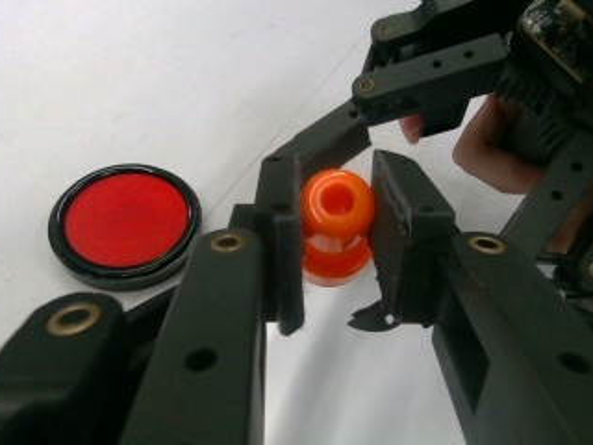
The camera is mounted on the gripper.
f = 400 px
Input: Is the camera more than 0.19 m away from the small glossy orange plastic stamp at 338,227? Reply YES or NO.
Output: NO.
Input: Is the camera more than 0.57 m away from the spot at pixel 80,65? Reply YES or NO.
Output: NO.
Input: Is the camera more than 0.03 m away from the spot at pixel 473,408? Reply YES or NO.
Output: YES.
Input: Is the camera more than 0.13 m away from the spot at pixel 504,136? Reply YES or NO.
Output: YES.
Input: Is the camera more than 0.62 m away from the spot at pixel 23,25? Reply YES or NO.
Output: NO.
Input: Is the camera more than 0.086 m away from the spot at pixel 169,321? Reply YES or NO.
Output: NO.
